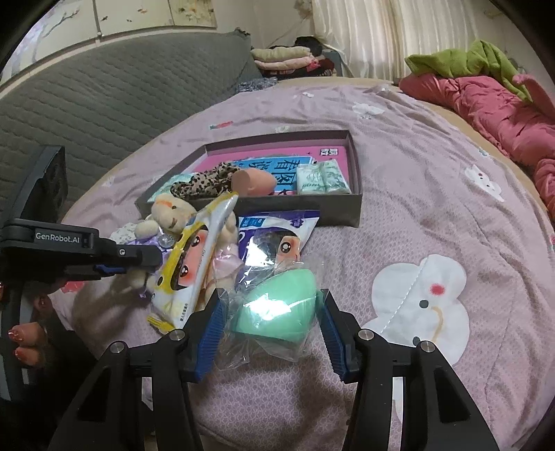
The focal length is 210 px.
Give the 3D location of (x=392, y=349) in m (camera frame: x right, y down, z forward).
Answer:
(0.048, 0.045, 0.067)

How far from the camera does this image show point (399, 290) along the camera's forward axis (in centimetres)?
14.5

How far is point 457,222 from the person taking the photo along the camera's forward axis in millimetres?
177

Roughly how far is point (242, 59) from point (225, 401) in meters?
1.859

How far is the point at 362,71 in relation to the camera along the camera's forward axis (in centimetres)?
187.6

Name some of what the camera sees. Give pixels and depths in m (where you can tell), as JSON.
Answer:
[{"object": "grey padded headboard", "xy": [121, 94], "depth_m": 0.531}, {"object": "lilac bedspread", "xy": [434, 194], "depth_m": 0.213}, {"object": "green sponge", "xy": [278, 305], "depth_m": 0.101}, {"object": "dark box", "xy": [347, 208], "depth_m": 0.189}, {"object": "green cloth", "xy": [461, 62]}, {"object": "purple wipes pack", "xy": [278, 236], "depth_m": 0.173}]

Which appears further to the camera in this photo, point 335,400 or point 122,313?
point 122,313

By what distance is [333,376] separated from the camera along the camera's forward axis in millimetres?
114

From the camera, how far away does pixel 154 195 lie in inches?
10.66

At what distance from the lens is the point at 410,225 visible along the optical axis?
0.191m

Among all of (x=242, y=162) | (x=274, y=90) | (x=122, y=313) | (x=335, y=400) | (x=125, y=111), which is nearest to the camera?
(x=335, y=400)

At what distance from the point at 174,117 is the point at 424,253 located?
1046 mm

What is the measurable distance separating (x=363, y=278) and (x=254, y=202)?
123 millimetres

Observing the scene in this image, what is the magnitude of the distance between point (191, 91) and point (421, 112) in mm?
1040

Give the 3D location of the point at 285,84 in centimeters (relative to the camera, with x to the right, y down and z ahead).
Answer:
(7.9, -103.6, 118.2)

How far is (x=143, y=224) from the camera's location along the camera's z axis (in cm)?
17.1

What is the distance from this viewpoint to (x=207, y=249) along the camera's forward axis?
0.482 feet

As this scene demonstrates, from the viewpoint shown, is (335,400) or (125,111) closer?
(335,400)
